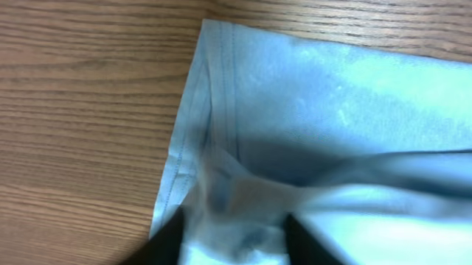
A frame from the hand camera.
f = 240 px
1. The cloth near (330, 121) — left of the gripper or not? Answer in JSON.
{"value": false}
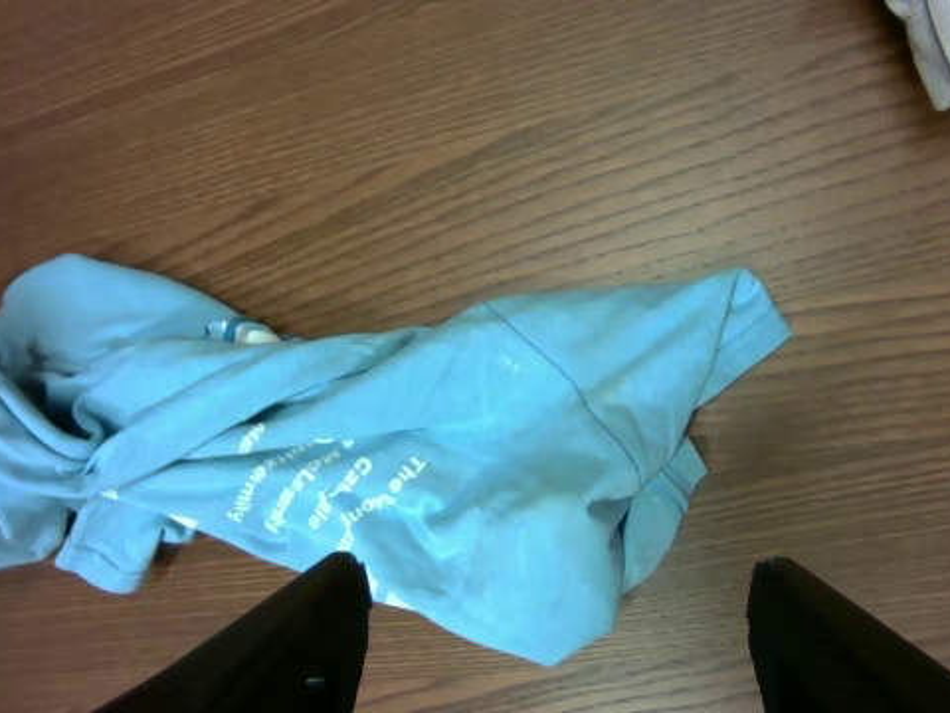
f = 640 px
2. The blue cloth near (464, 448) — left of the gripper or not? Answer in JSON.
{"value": true}
